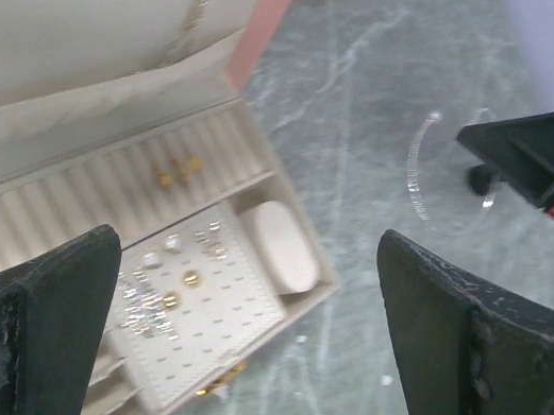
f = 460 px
What's the approach distance from the fingertips to the pink jewelry box at pixel x=39, y=50?
a: 218 millimetres
b: 153 millimetres
c: 107 millimetres
Answer:
c
If I wanted my jaws lined up with the pink jewelry box at pixel x=39, y=50, how far would I slide sideways?
a: right 105 millimetres
b: left 105 millimetres
Answer:
b
